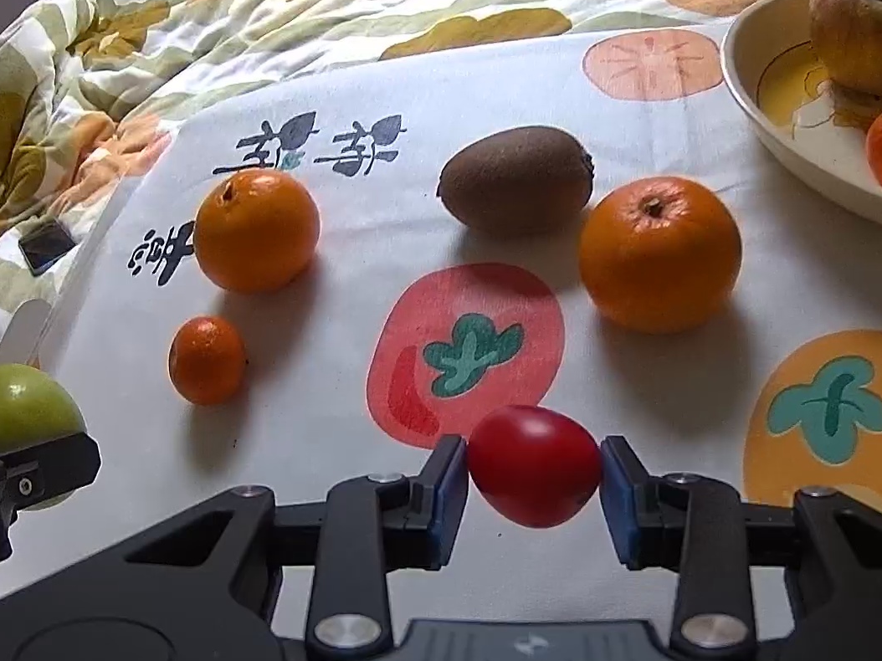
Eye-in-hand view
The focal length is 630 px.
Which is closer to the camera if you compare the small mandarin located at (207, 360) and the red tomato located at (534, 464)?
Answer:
The red tomato, I think.
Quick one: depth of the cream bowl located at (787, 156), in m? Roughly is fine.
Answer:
I'd say 0.24 m.
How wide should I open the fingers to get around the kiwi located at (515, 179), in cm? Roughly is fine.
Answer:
5 cm
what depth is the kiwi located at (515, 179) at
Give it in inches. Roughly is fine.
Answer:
10 in from the camera.
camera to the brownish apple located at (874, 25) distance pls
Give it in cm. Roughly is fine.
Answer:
24 cm from the camera.
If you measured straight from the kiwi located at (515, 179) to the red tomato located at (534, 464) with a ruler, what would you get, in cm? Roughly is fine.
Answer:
~15 cm
